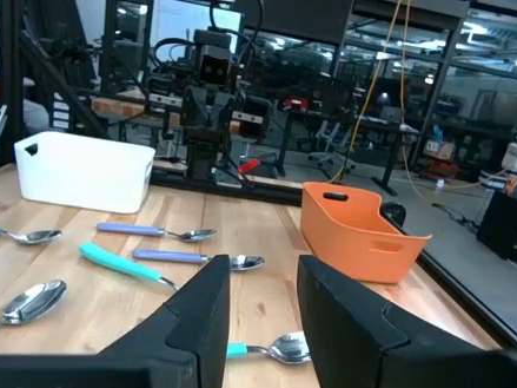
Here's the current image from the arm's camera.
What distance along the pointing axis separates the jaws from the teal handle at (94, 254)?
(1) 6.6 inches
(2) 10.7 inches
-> 2
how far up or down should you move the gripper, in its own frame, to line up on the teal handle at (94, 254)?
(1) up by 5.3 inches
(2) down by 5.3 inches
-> 2
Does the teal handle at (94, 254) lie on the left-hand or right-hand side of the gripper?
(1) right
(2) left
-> 2
